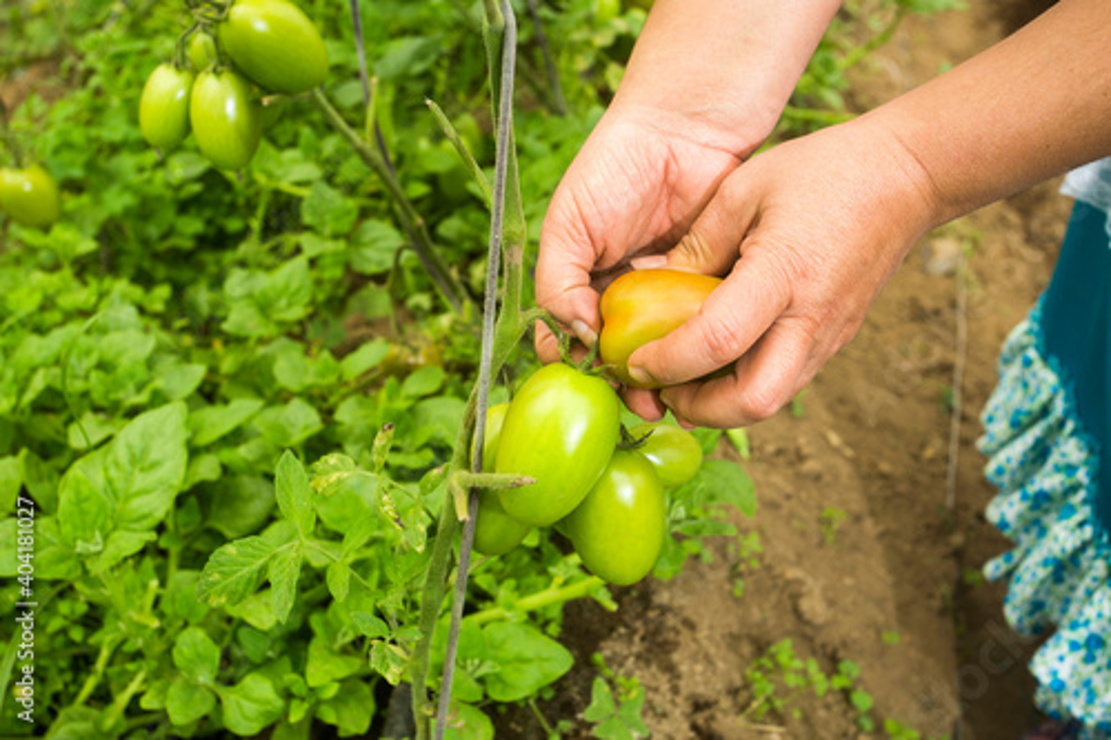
the unripe tomato on vine at column 225, row 118 actual length (centimeters) = 6
nearer the camera, the unripe tomato on vine at column 225, row 118 or the green tomato at column 556, row 441 = green tomato
the green tomato at column 556, row 441 - width (centimeters) = 4
the unripe tomato on vine at column 225, row 118 real width (centimeters) = 4
required jaw opening for the tomato cluster at column 581, row 474 (centimeters) = 9
